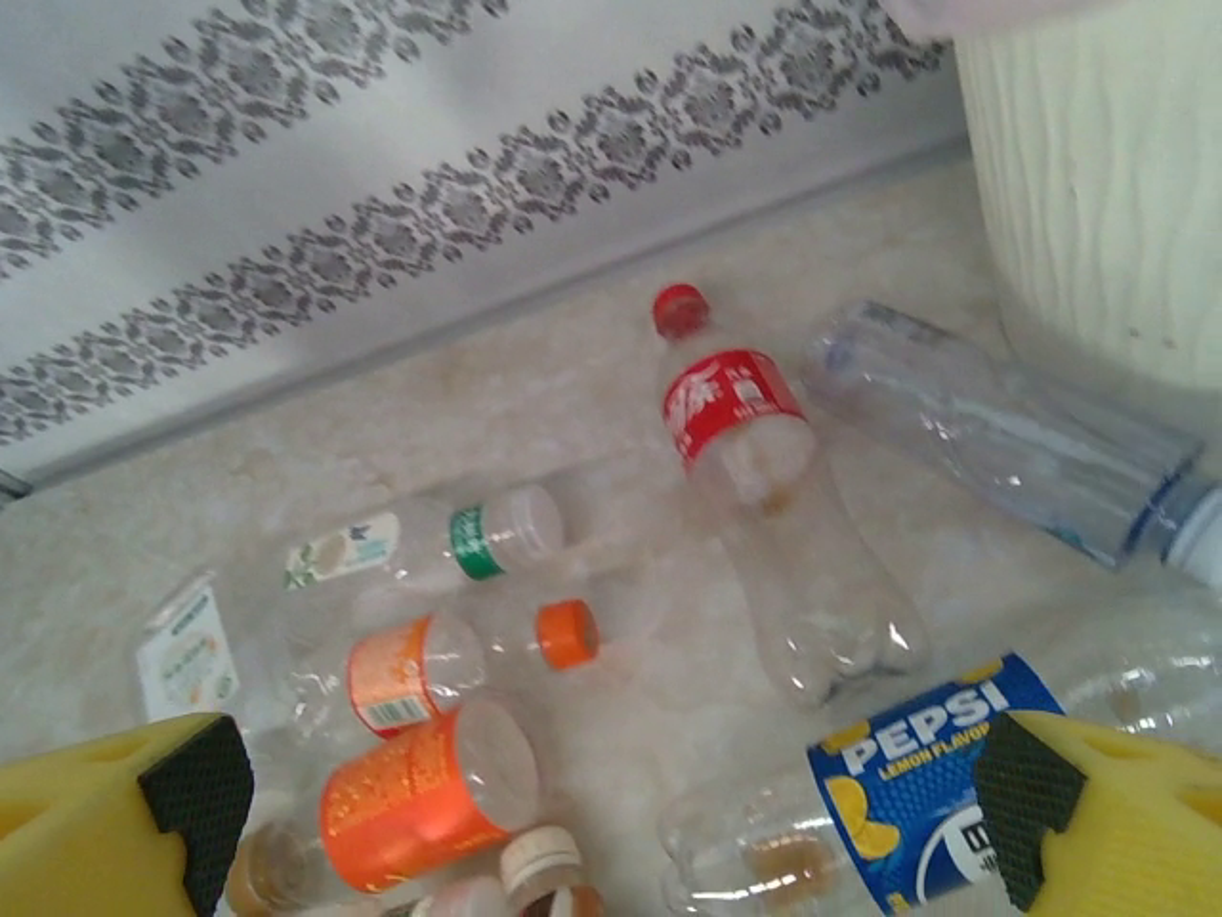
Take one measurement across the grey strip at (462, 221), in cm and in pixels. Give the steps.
Real size ~ 6.8 cm
Edges: (439, 164), (475, 253)
Size in pixels = sqrt((475 - 439)**2 + (253 - 164)**2) = 96 px
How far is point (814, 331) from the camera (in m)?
0.417
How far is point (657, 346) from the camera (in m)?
0.464
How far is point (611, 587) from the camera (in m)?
0.386
